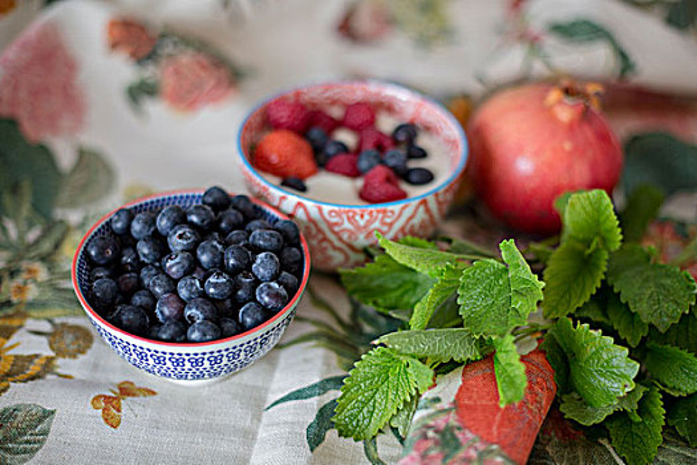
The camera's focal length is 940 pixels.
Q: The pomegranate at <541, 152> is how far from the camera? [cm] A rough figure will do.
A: I'd estimate 57cm.
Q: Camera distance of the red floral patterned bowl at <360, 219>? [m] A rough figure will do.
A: Approximately 0.52m.
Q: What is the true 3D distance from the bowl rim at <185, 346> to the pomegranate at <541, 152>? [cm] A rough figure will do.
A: Straight line: 26cm.
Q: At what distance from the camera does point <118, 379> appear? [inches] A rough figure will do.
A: Roughly 19in from the viewpoint.
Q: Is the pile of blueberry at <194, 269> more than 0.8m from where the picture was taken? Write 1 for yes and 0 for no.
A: 0
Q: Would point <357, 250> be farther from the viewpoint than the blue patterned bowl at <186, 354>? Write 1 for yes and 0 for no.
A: 1
